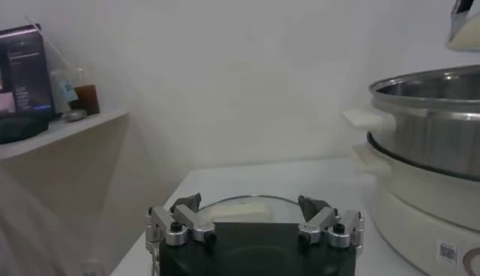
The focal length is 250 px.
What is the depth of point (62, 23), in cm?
67.2
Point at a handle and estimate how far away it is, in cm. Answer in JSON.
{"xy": [373, 121], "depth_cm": 29.1}
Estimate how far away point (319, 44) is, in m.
0.59
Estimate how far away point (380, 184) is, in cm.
34.3
